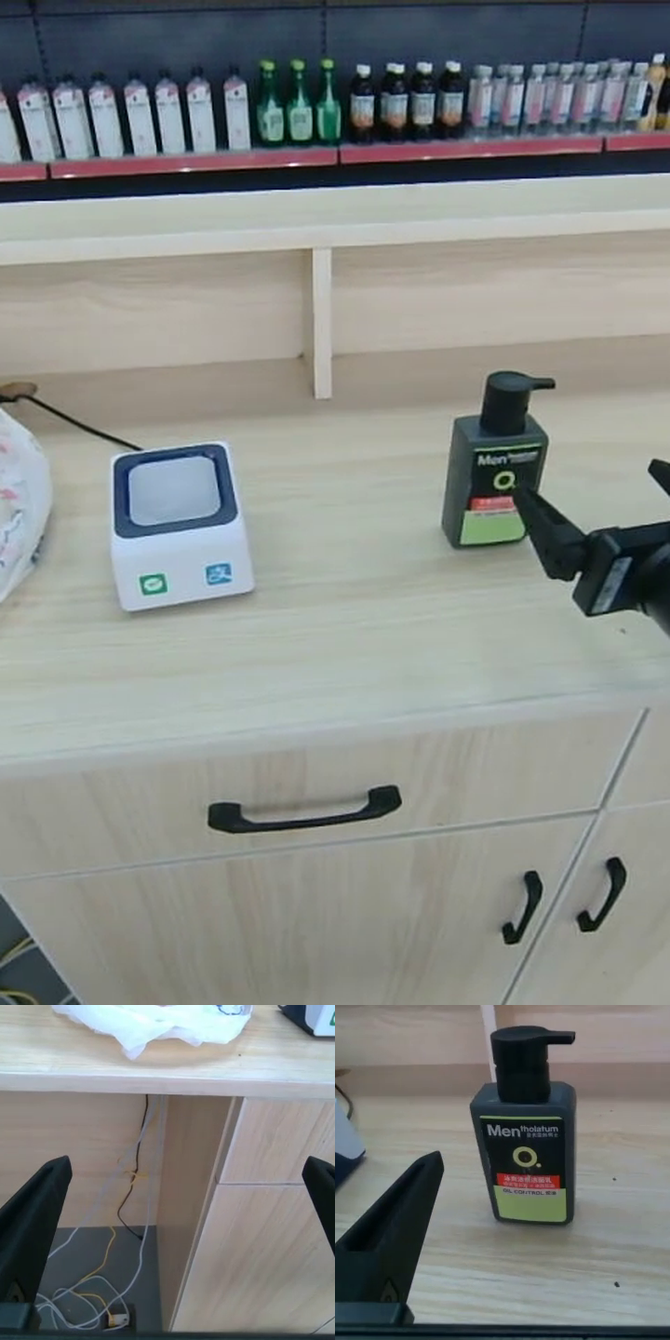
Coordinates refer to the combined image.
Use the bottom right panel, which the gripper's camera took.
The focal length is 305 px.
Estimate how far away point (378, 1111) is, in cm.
44.0
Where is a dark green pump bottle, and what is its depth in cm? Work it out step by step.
Position in the image: (522, 1144)
Opposite edges: (522, 1026), (522, 1222)
Size in the image = 1222 - 1026 = 196 px
Real size: about 14.0 cm
Distance = focal length * real size / size in the image = 305 * 14.0 / 196 = 21.8 cm
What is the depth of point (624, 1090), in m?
0.434
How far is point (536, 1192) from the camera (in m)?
0.221
